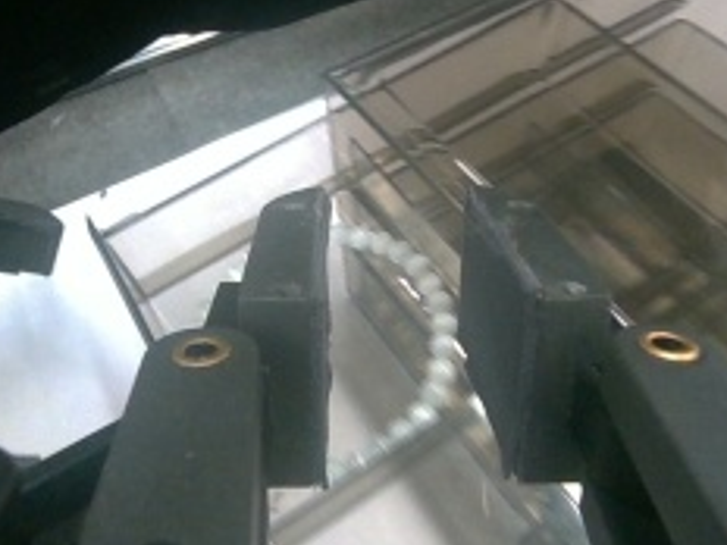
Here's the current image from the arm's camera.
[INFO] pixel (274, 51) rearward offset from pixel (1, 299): 110.8 centimetres
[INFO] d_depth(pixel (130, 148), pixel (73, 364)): 99.2 centimetres
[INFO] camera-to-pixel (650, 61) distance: 22.7 centimetres
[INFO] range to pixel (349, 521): 20.9 centimetres
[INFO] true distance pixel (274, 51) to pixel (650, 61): 123.5 centimetres
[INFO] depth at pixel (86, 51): 121.7 centimetres
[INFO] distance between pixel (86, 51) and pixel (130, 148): 19.3 centimetres
